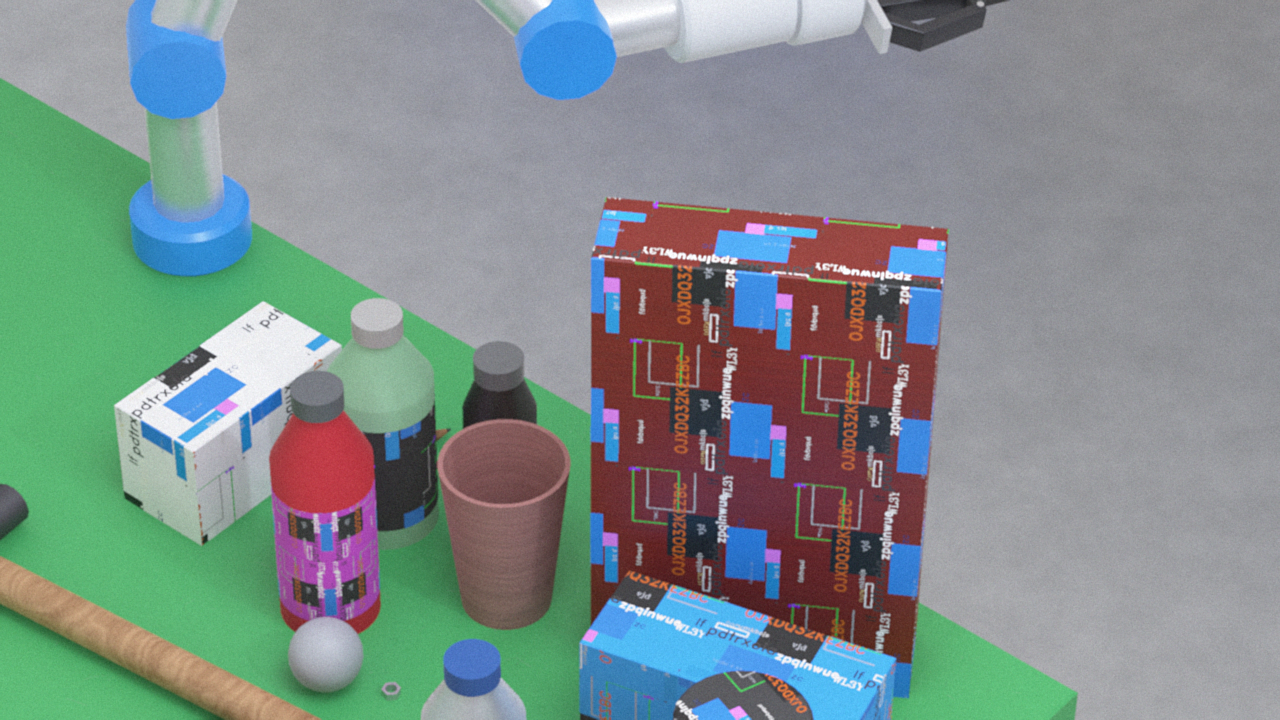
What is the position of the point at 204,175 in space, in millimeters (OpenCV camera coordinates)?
(-280, -119, 2340)

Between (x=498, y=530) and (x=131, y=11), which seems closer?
(x=498, y=530)

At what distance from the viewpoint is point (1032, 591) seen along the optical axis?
318.7cm

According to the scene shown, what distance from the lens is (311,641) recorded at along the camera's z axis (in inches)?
80.98

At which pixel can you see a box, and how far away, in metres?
(766, 413), 1.959 metres

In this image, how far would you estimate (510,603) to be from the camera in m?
2.106

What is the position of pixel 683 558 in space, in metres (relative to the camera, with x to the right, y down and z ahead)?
(0.024, 0.111, 2.036)

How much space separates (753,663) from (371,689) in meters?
0.246

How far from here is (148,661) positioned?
6.793 feet

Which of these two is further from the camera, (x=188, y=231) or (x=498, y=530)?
(x=188, y=231)

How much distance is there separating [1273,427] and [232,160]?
1.071 metres

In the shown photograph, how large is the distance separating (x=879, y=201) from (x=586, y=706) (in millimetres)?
1663

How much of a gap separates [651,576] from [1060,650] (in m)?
1.147

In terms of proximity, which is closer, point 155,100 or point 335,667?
point 335,667

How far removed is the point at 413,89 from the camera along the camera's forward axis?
375.1 centimetres

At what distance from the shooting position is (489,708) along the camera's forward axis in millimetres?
1910

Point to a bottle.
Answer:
(393, 419)

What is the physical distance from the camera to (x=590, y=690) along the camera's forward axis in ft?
6.564

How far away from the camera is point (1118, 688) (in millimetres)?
3097
